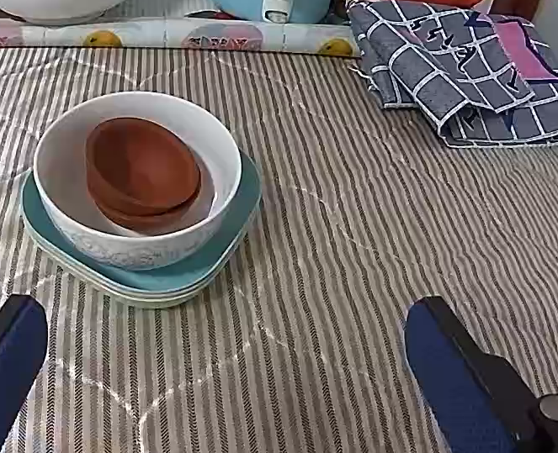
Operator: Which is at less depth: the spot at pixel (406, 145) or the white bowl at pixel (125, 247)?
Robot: The white bowl at pixel (125, 247).
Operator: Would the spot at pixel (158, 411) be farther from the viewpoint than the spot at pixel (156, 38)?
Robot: No
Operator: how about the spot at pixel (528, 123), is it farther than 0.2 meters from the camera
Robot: Yes
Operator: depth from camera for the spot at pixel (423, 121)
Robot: I'd estimate 0.505 meters.
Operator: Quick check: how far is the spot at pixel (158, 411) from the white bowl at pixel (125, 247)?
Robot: ~0.094 meters
